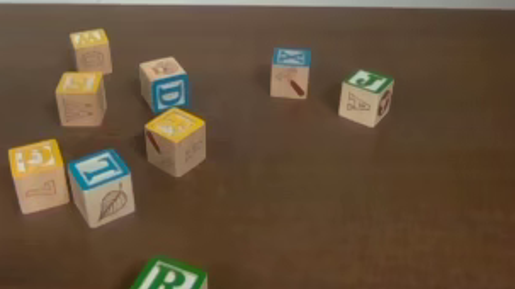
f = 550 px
Say someone nudges the cube at (174, 128) straight toward the middle of the picture. Would it slide right or left?
(A) right
(B) left
-> A
If the camera pans right, does the cube at (174, 128) leave the frame earlier or later than whatever is at the centre right now?
(A) earlier
(B) later
-> A
